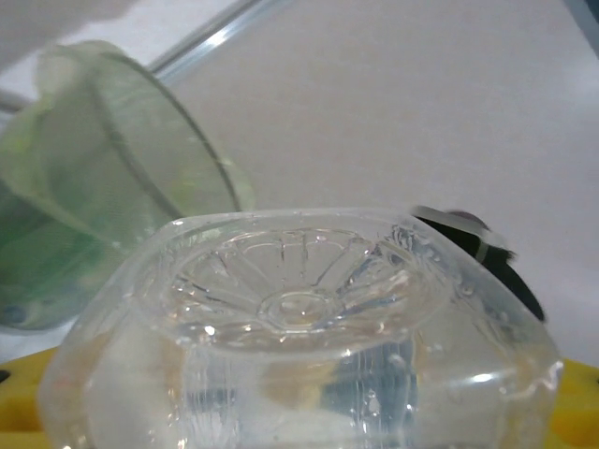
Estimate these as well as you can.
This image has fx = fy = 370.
which of the surface at (584,246) and the surface at (51,243) does the camera see from farther away
The surface at (584,246)
Relative to the camera, is the surface at (160,227) nearer than the surface at (535,281)?
Yes
i need the depth for the surface at (308,94)
Give it in inches.
Around 29.0 inches
Along the viewing direction, how far away is the surface at (380,28) in inches?
Around 27.8 inches
does the camera sit more than 70 inches from the surface at (401,209)
No
Compute the norm of the vector from the surface at (380,28) to the surface at (535,281). Give it in inches.
Around 22.1 inches
